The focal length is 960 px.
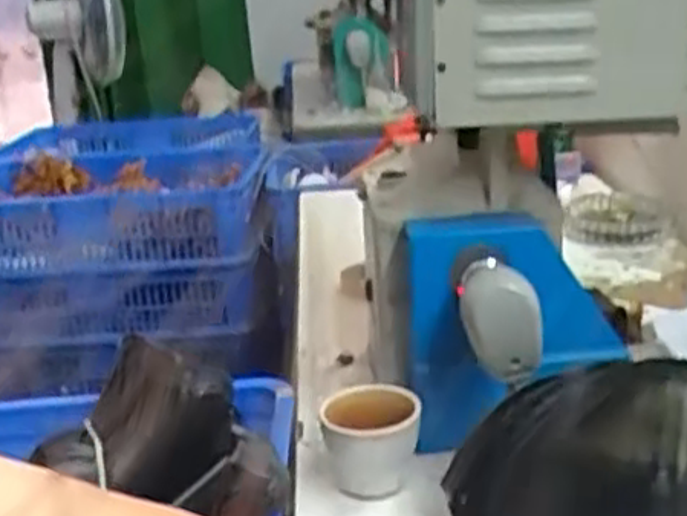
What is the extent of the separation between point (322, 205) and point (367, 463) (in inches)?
37.22

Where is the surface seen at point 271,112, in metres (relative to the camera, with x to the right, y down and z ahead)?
(-0.211, -0.431, 2.847)

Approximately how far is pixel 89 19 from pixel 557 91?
6.960 ft

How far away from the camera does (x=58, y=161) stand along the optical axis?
1.928 metres

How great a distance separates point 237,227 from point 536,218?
98.2 centimetres

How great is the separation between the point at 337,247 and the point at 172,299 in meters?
0.337

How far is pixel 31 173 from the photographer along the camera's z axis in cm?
188.9

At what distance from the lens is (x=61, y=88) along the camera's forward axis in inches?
103.97

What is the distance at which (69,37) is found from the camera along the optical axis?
2648 mm

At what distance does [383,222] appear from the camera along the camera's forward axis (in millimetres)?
850

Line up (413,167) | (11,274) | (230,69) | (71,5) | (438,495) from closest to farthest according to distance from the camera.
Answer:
(438,495), (413,167), (11,274), (71,5), (230,69)

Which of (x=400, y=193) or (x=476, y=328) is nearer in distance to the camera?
(x=476, y=328)

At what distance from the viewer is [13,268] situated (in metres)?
1.790

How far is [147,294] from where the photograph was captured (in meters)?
1.753

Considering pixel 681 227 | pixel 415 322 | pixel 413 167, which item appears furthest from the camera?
pixel 681 227

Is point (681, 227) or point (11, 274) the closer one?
point (681, 227)

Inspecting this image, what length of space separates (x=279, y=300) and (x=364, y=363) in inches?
31.02

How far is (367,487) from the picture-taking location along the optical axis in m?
0.767

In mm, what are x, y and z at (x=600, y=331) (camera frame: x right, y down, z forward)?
(222, 64, 812)

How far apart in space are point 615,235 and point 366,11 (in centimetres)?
92.7

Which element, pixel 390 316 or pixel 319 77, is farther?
pixel 319 77

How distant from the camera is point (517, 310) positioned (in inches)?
27.58

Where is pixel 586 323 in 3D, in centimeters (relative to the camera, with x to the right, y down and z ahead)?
(20.8, 5.7, 80.6)
